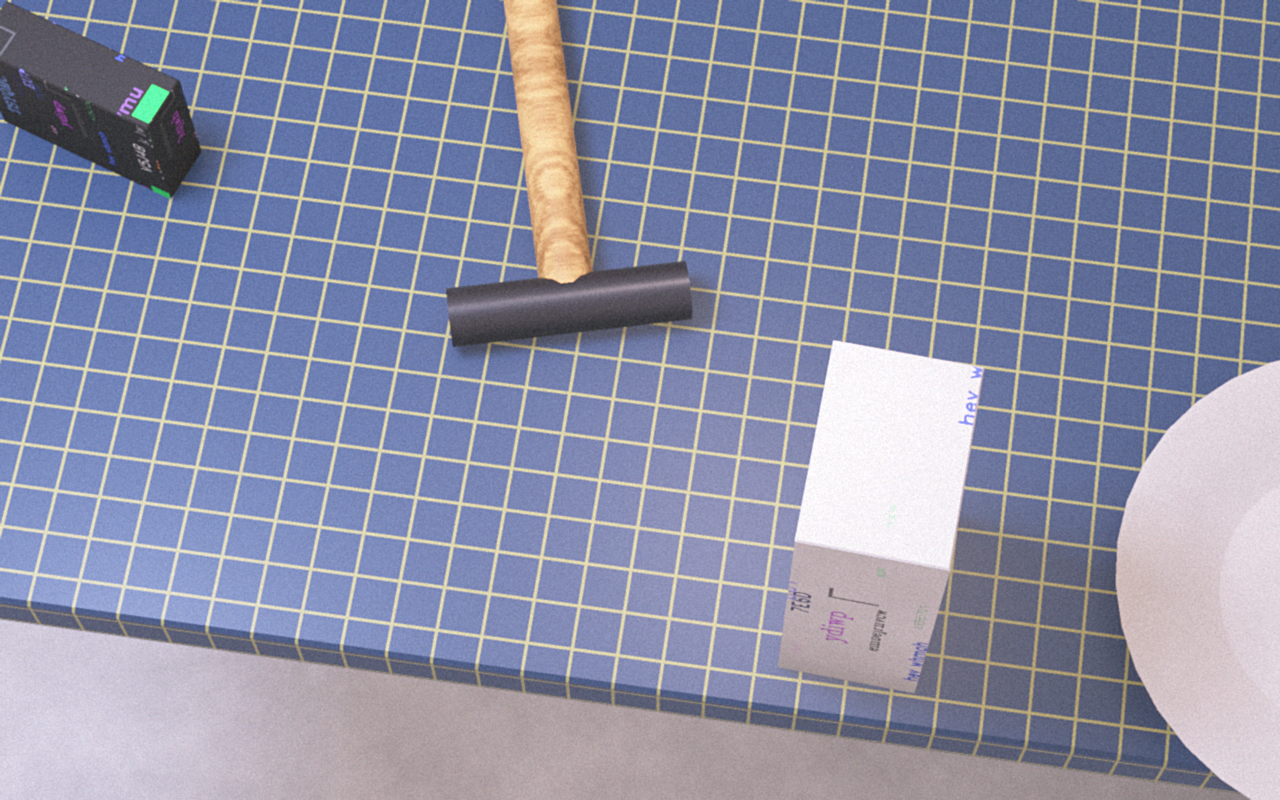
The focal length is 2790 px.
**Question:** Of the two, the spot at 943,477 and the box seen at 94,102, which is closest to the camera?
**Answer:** the spot at 943,477

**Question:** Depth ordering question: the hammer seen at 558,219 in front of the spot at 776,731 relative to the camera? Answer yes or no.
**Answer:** yes

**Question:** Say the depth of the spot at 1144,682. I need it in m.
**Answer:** 1.20 metres

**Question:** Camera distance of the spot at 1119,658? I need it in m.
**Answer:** 1.22 metres

